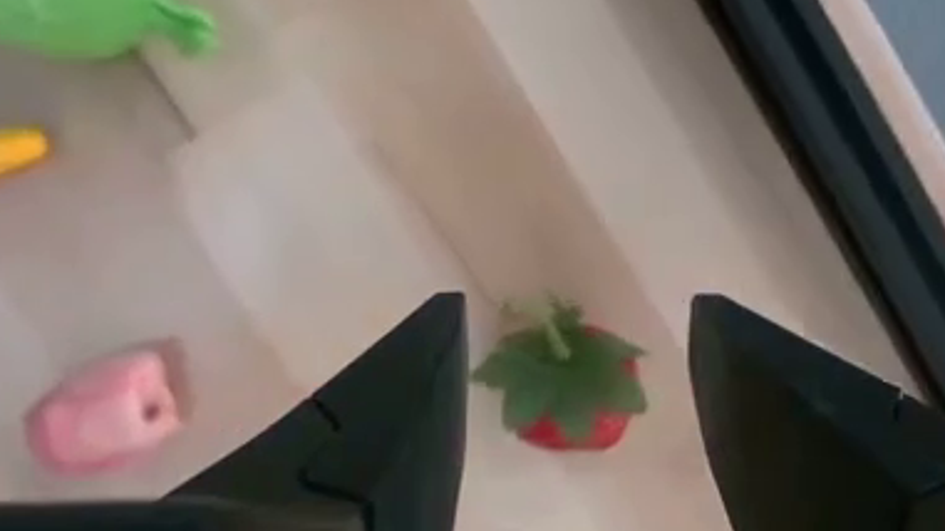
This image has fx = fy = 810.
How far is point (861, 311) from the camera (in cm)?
21.7
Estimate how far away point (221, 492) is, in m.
0.059
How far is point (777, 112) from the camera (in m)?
0.212
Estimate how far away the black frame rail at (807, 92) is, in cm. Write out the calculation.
Actual size ≈ 2.4 cm
Opposite edges: (768, 116), (854, 66)
Size in the image = √((854 - 768)² + (116 - 66)²) = 99 px
Depth = focal length · actual size / size in the image = 810 · 2.4 / 99 = 19.6 cm
